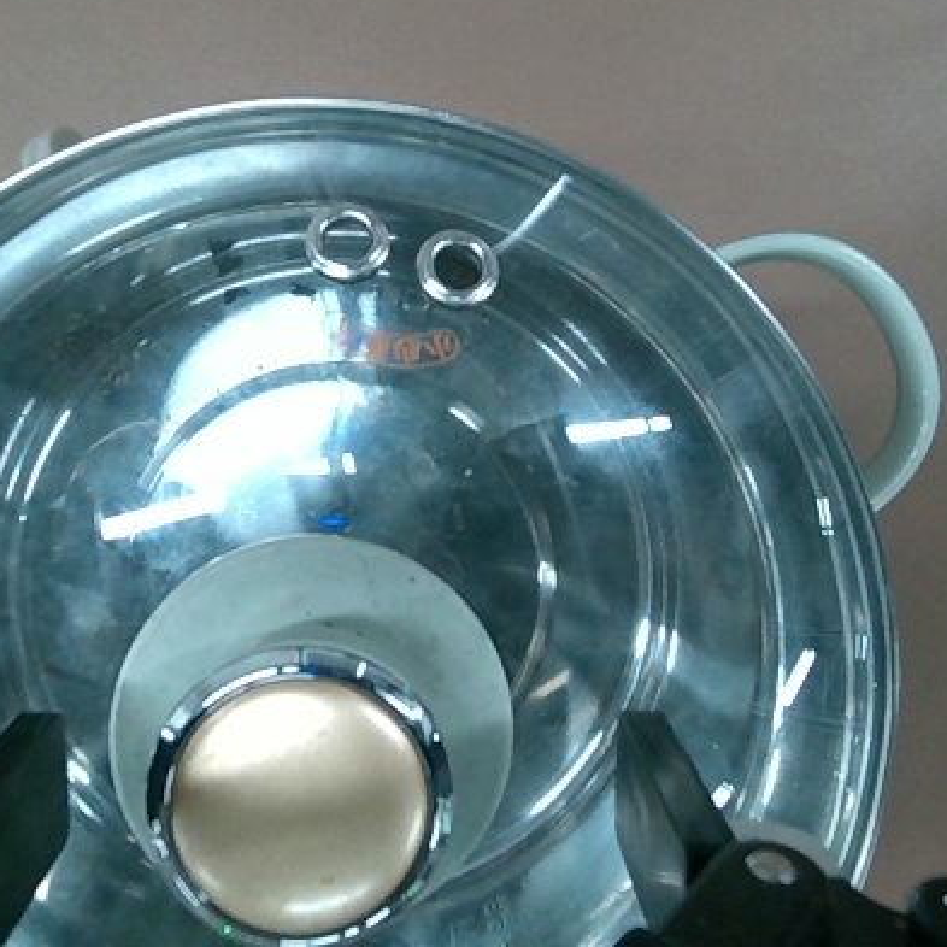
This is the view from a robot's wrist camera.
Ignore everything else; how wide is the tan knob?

3.9 cm

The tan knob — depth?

14.2 cm

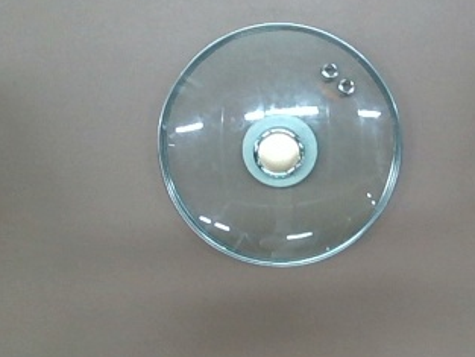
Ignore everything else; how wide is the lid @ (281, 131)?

23.5 cm

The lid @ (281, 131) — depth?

54.9 cm

